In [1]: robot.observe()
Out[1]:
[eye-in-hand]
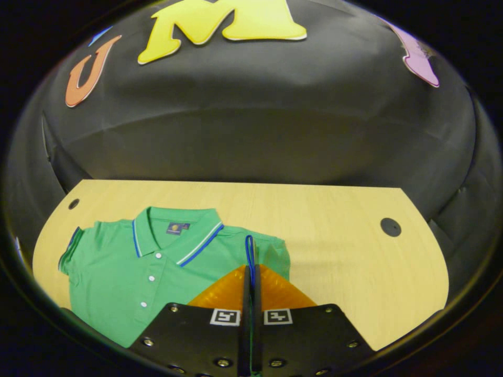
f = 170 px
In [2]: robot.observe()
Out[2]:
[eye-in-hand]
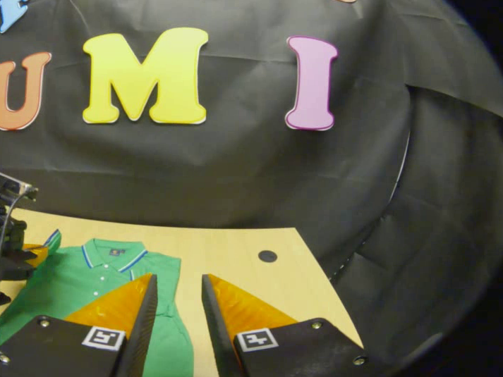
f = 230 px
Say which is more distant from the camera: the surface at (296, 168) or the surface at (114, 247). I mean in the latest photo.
surface at (296, 168)

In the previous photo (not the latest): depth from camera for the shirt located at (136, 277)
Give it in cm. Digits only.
16.7

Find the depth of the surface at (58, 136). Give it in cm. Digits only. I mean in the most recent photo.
45.5

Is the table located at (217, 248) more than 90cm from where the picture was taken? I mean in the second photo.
No

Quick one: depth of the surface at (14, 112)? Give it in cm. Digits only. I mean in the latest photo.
36.2

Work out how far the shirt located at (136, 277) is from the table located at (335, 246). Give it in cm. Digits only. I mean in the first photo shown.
31.1

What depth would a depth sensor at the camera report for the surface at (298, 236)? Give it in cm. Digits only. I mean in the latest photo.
72.5

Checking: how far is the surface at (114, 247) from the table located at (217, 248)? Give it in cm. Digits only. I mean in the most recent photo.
28.4

